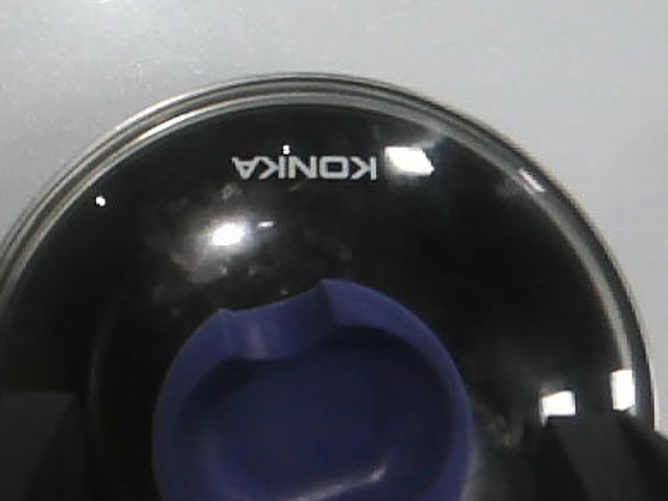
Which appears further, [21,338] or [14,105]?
[14,105]

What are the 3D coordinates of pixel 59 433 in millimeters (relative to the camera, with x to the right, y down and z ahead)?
(-32, 21, 97)

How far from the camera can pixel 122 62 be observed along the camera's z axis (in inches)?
12.07

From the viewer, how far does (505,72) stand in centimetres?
31.2

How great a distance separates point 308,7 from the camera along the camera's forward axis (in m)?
0.311

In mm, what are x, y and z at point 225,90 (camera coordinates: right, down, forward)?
(-28, -42, 219)

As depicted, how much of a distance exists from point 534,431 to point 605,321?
0.107ft

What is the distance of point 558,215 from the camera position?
214 millimetres

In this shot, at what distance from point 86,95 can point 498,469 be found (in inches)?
7.76

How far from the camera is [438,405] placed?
16.2 centimetres

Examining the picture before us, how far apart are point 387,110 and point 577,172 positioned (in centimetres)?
12.0

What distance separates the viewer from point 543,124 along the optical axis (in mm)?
310

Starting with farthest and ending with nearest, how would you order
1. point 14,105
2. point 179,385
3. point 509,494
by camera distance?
point 14,105
point 509,494
point 179,385

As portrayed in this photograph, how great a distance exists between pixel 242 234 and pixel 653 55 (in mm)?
191

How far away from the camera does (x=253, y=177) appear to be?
0.206 m

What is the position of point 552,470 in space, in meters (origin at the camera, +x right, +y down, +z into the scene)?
(0.027, 0.027, 0.104)

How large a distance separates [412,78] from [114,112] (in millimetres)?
109

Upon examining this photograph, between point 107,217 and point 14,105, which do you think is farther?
point 14,105

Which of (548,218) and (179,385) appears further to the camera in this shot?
(548,218)

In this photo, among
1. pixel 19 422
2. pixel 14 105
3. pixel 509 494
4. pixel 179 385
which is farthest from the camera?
pixel 14 105

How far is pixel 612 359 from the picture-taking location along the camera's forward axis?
0.688ft

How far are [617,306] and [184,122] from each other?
118 millimetres

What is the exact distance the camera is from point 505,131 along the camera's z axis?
309 millimetres
